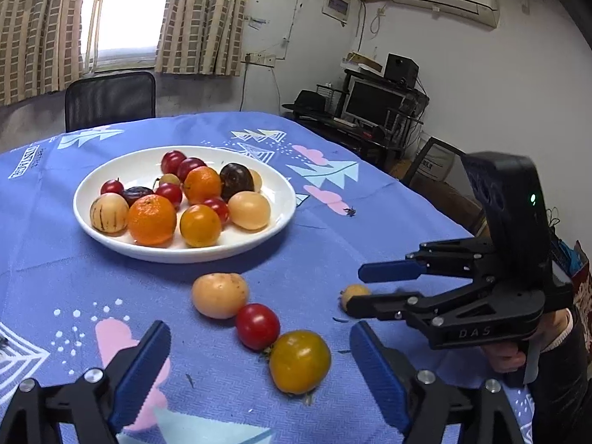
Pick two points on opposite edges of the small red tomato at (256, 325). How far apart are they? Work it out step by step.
Real span: about 2.9 cm
Edge pixels: (241, 341), (271, 311)
Apparent span = sqrt((271 - 241)^2 + (341 - 311)^2) = 42 px
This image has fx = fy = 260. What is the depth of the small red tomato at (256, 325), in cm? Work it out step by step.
Depth = focal length * real span / apparent span = 260 * 2.9 / 42 = 18.0 cm
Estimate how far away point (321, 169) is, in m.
0.47
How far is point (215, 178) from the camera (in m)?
0.27
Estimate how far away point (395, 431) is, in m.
0.13
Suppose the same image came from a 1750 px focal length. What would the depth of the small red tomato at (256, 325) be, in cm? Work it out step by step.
Depth = focal length * real span / apparent span = 1750 * 2.9 / 42 = 120.8 cm
